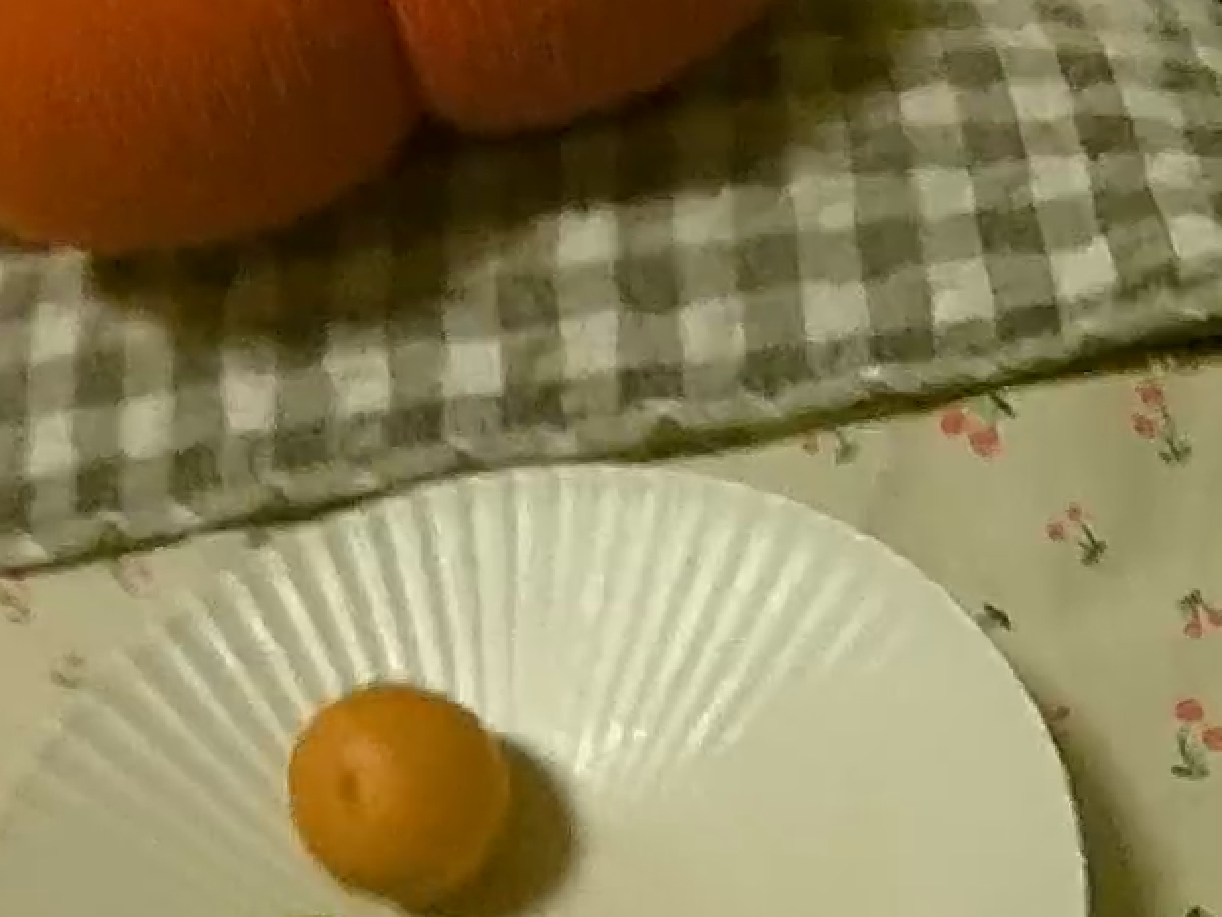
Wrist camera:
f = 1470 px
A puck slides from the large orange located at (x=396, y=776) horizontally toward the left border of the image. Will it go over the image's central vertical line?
No.
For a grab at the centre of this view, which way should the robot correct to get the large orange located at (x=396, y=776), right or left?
Left.
